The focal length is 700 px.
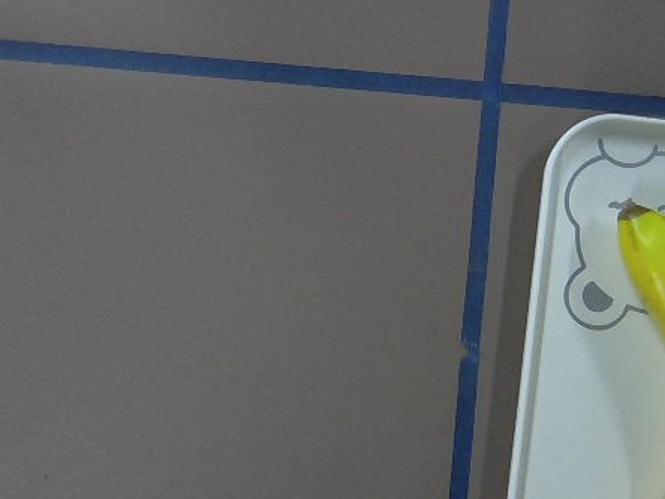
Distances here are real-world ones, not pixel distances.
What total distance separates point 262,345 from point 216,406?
4.0cm

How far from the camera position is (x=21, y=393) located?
368 millimetres

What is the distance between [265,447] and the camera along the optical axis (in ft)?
1.203

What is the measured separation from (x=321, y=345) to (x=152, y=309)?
0.090 m

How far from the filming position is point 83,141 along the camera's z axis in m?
0.362

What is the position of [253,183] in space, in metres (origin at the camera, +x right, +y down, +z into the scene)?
(-0.041, -0.034, 0.362)

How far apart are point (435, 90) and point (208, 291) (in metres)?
0.157

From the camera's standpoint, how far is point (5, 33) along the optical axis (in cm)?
36.1

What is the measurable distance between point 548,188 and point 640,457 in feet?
0.495

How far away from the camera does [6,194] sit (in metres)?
0.364

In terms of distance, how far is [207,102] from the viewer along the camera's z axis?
0.361 m

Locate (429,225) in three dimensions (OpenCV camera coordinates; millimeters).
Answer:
(50, -12, 361)

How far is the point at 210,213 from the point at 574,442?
22.4 centimetres

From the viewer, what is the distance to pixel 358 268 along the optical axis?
36.2 centimetres

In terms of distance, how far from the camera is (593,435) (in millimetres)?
362

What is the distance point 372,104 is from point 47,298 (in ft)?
0.643

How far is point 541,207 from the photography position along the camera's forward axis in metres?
0.350

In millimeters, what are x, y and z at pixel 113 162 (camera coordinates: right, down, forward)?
(-113, -45, 363)
